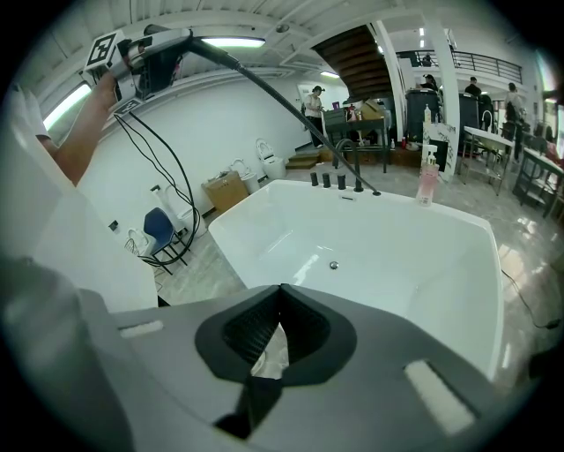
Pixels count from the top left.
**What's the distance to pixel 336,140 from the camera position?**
103.8 in.

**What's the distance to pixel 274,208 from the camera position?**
48.2 in.

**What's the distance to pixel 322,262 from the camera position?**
37.0 in.

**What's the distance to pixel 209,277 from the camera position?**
52.0 in.

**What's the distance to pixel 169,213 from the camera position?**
87.5 in.

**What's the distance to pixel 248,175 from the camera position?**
108.6 in.

